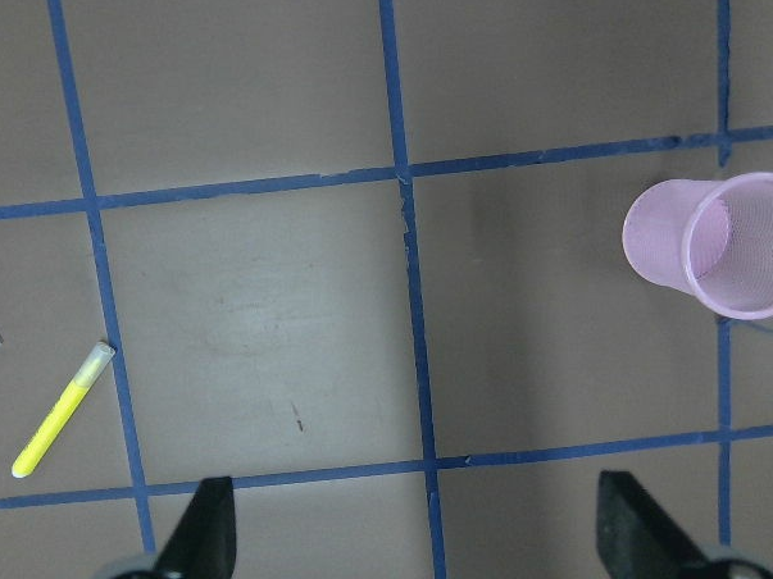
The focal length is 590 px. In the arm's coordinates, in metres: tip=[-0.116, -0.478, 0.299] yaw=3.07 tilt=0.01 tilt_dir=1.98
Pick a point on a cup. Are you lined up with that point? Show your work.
Cup: pixel (703, 247)
Where the gripper would land: (383, 299)
Error right in the image ≈ 0.246 m
Error up in the image ≈ 0.037 m
Image right, in the arm's axes = (cos(yaw), sin(yaw)) = (cos(3.07), sin(3.07)) = (-0.997, 0.072)
Image up, in the arm's axes = (-sin(yaw), cos(yaw)) = (-0.072, -0.997)
Move = error right × image right + error up × image up = 0.246 × (-0.997, 0.072) + 0.037 × (-0.072, -0.997) = (-0.248, -0.019) m
Target = tip + move = (-0.116, -0.478) + (-0.248, -0.019) = (-0.364, -0.497) m
Distance to move = √((-0.248)² + (-0.019)²) = 0.249 m
Lined up (within 0.02 m)? 0.249 ≥ 0.02, so no
